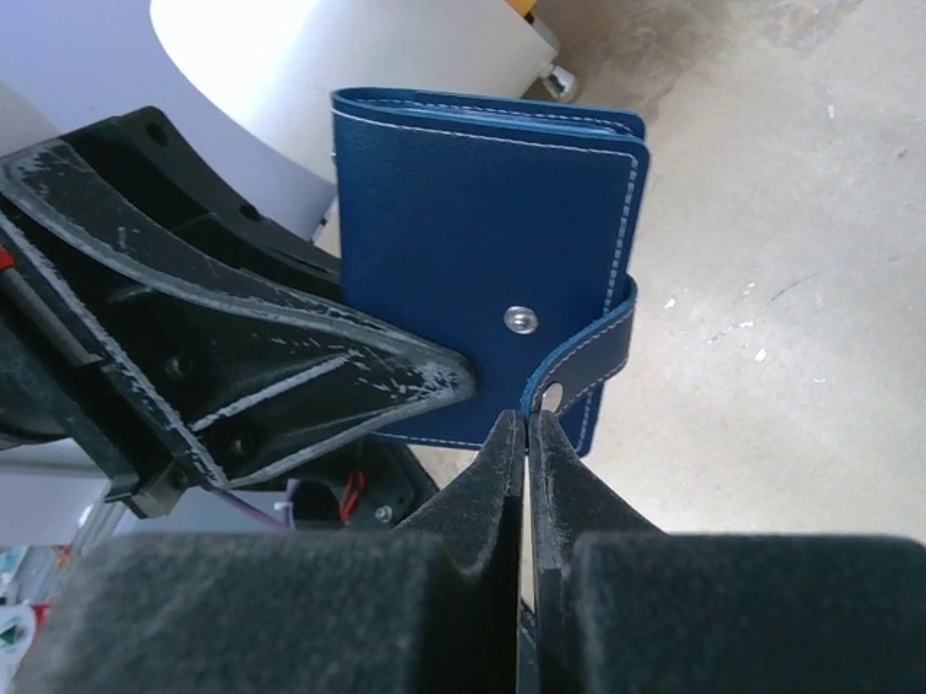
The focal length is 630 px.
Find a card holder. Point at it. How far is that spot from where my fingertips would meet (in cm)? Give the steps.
Where the fingertips would meet: at (527, 421), depth ≈ 15.0 cm
Card holder: at (489, 184), depth ≈ 15.0 cm
Ahead = object depth - fingertip depth = 15.0 - 15.0 = 0.0 cm
Right of the fingertips ≈ -0.9 cm
Down from the fingertips ≈ -5.6 cm
Straight-line distance = √(ahead² + right² + down²) = √(0.0² + (-0.9)² + (-5.6)²) = 5.7 cm
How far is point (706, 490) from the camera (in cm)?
38.0
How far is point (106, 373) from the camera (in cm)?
16.2
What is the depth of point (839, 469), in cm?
33.9
